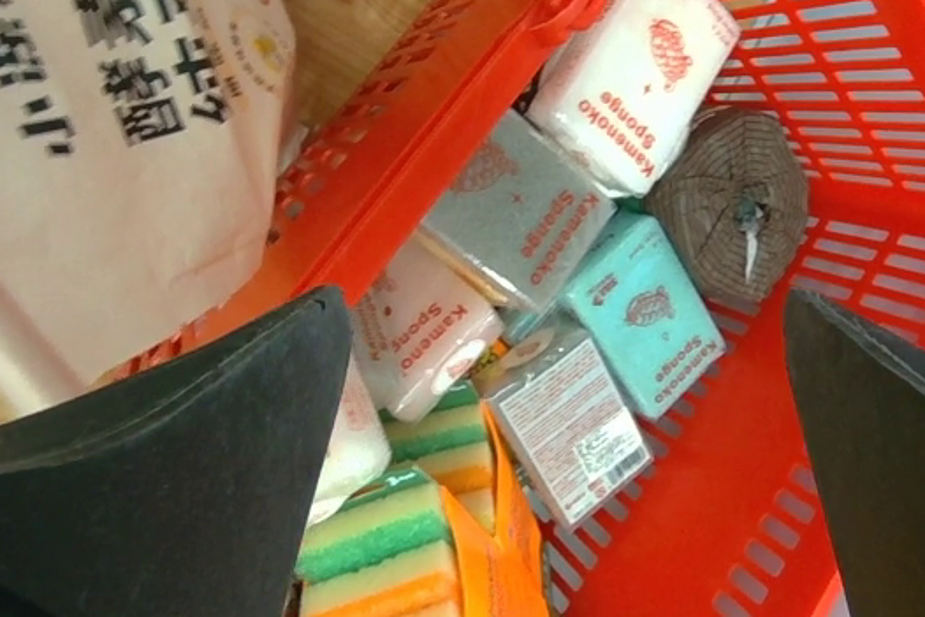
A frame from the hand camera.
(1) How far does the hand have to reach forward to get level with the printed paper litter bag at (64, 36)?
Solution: 2.9 in
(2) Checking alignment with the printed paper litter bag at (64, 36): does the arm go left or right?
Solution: left
